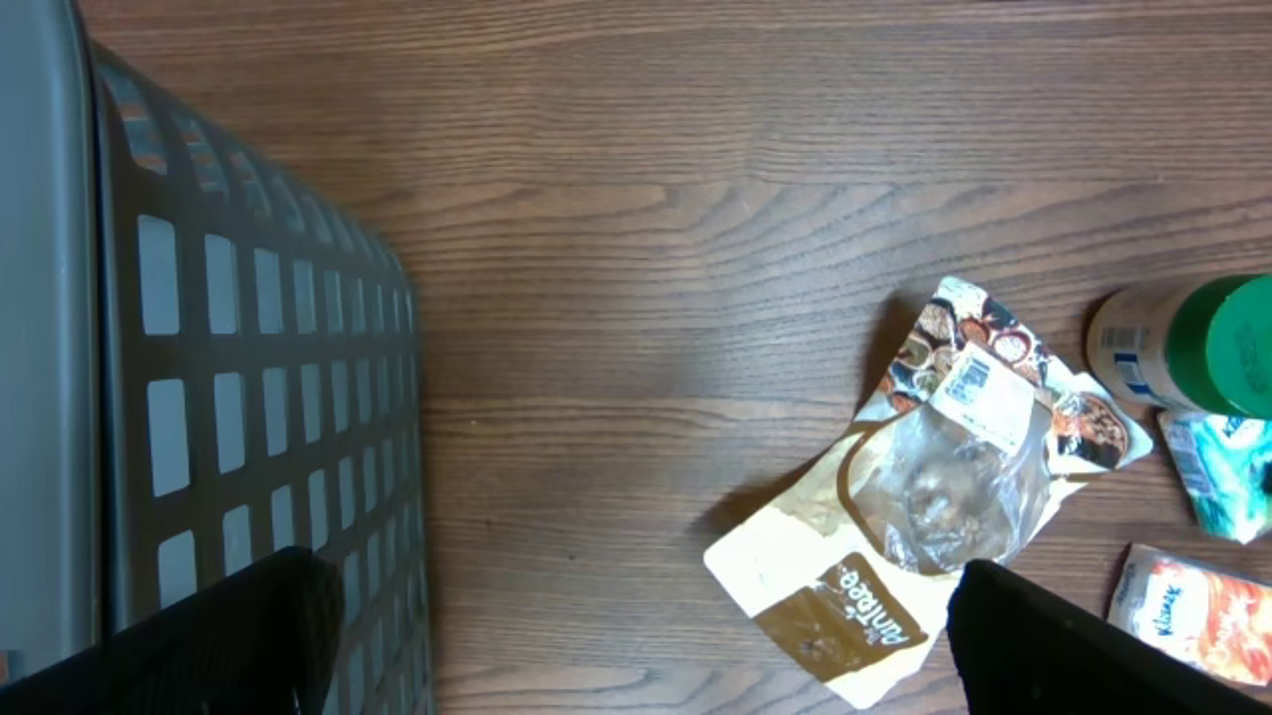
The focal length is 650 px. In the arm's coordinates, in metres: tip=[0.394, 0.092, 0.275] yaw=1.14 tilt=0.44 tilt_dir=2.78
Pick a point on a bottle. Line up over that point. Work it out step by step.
Bottle: pixel (1181, 330)
Going straight down, the gripper lands at: (653, 410)
Offset right in the picture ≈ 0.243 m
Offset up in the picture ≈ 0.047 m
Picture right, in the arm's axes = (cos(yaw), sin(yaw)) = (cos(1.14), sin(1.14)) = (0.418, 0.909)
Picture up, in the arm's axes = (-sin(yaw), cos(yaw)) = (-0.909, 0.418)
Move = offset right × picture right + offset up × picture up = 0.243 × (0.418, 0.909) + 0.047 × (-0.909, 0.418) = (0.059, 0.241) m
Target = tip + move = (0.394, 0.092) + (0.059, 0.241) = (0.453, 0.333) m
Distance to move = √(0.059² + 0.241²) = 0.248 m
Already lined up (within 0.02 m)? 0.248 ≥ 0.02, so no
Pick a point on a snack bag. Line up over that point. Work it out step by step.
Snack bag: pixel (929, 495)
Going straight down, the gripper lands at: (653, 410)
Offset right in the picture ≈ 0.145 m
Offset up in the picture ≈ -0.039 m
Picture right, in the arm's axes = (cos(yaw), sin(yaw)) = (cos(1.14), sin(1.14)) = (0.418, 0.909)
Picture up, in the arm's axes = (-sin(yaw), cos(yaw)) = (-0.909, 0.418)
Move = offset right × picture right + offset up × picture up = 0.145 × (0.418, 0.909) + (-0.039) × (-0.909, 0.418) = (0.096, 0.116) m
Target = tip + move = (0.394, 0.092) + (0.096, 0.116) = (0.490, 0.208) m
Distance to move = √(0.096² + 0.116²) = 0.151 m
Already lined up (within 0.02 m)? 0.151 ≥ 0.02, so no
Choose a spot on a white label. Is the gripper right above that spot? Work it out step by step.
White label: pixel (982, 398)
Going straight down, the gripper lands at: (653, 410)
Offset right in the picture ≈ 0.165 m
Offset up in the picture ≈ 0.013 m
Picture right, in the arm's axes = (cos(yaw), sin(yaw)) = (cos(1.14), sin(1.14)) = (0.418, 0.909)
Picture up, in the arm's axes = (-sin(yaw), cos(yaw)) = (-0.909, 0.418)
Move = offset right × picture right + offset up × picture up = 0.165 × (0.418, 0.909) + 0.013 × (-0.909, 0.418) = (0.057, 0.155) m
Target = tip + move = (0.394, 0.092) + (0.057, 0.155) = (0.451, 0.247) m
Distance to move = √(0.057² + 0.155²) = 0.165 m
Lined up (within 0.02 m)? 0.165 ≥ 0.02, so no
